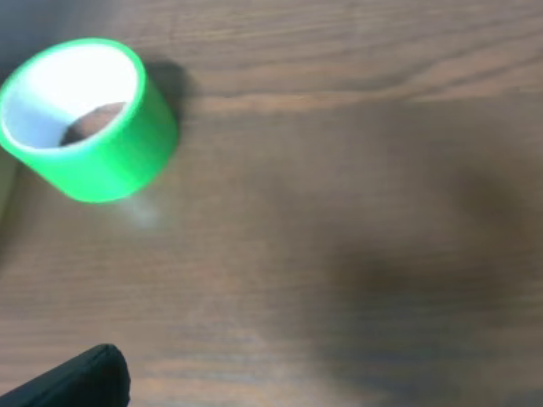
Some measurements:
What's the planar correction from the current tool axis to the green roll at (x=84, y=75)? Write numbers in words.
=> left: seventeen centimetres, up: three centimetres
